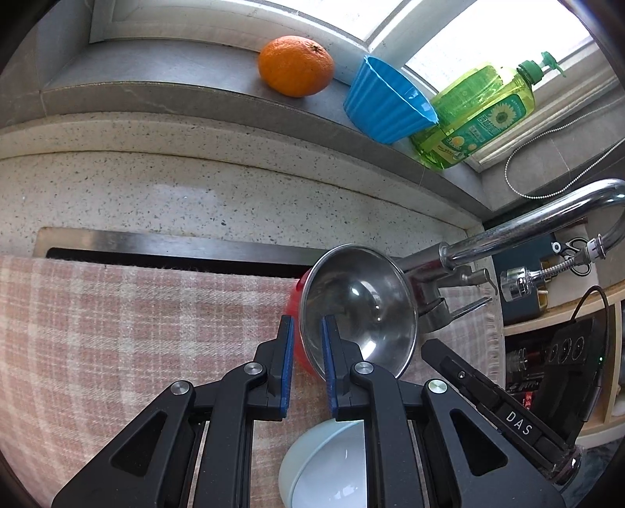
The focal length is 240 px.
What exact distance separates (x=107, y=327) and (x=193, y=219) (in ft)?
0.420

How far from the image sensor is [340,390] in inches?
2.81

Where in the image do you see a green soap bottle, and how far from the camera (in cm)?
(477, 117), 20.7 cm

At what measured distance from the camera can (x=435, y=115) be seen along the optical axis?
8.73 inches

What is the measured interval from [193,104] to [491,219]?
638 millimetres

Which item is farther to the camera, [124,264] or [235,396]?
[124,264]

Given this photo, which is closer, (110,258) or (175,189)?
(110,258)

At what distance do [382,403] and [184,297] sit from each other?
151 mm

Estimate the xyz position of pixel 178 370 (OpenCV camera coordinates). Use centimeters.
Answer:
(-9.2, 7.8, 13.9)

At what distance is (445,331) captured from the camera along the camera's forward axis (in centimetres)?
29.0

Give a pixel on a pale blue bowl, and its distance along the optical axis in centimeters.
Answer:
[332, 465], 16.0 centimeters

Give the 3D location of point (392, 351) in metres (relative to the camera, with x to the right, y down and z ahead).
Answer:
(0.070, 0.076, 0.179)

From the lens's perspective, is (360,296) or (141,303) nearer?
(141,303)

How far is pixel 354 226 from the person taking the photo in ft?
1.005

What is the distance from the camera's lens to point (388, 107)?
195mm

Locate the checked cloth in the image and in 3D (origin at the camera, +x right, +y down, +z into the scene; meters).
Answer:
(117, 332), at (-0.135, 0.052, 0.125)

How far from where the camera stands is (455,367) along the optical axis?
13.4 centimetres

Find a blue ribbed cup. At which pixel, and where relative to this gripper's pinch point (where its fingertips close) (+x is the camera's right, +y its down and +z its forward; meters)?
[385, 104], offset (0.077, -0.190, 0.064)

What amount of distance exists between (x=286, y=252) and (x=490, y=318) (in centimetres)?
46.4

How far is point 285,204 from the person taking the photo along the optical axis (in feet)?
0.872

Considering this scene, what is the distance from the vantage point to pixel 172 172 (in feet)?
0.692
